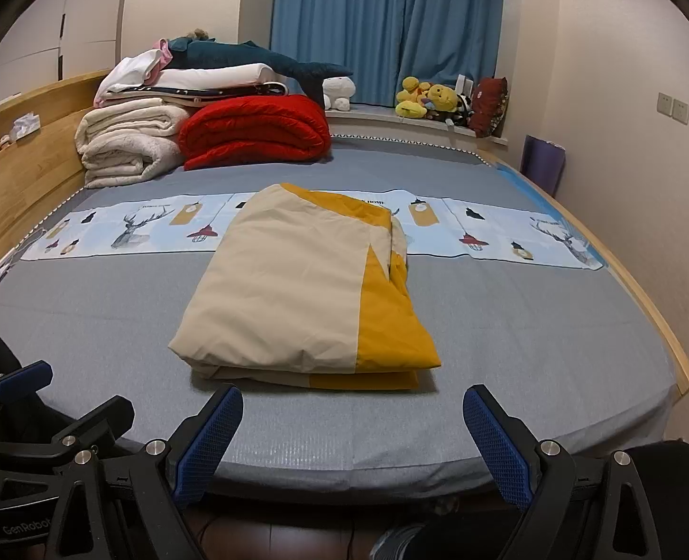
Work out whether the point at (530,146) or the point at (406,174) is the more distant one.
The point at (530,146).
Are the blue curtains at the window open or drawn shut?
Drawn shut
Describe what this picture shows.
A beige and yellow folded cloth lies on a grey-covered bed with a printed strip across it, with piled bedding, stuffed toys and blue curtains behind and black gripper jaws in the foreground.
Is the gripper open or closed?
Open
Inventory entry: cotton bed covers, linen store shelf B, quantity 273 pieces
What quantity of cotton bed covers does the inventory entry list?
The entry lists 273 pieces.
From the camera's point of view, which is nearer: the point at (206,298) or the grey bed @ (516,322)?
The point at (206,298).
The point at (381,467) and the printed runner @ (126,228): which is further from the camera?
The printed runner @ (126,228).
